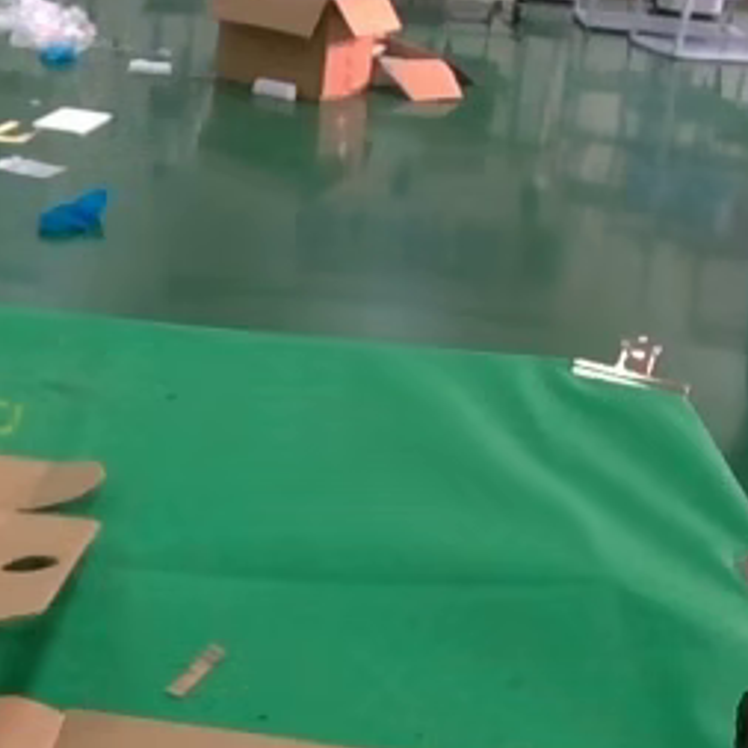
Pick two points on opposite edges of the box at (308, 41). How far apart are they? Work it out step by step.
Actual size ~ 59.4 cm
Edges: (219, 33), (372, 47)
Size in the image = sqrt((372 - 219)**2 + (47 - 33)**2) = 154 px
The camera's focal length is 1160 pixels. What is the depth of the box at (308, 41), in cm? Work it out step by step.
Depth = focal length * actual size / size in the image = 1160 * 59.4 / 154 = 447.4 cm
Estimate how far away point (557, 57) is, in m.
5.376
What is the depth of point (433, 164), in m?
3.786
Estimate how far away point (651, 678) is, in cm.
50.7
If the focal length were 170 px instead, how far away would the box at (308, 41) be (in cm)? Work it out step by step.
Depth = focal length * actual size / size in the image = 170 * 59.4 / 154 = 65.6 cm
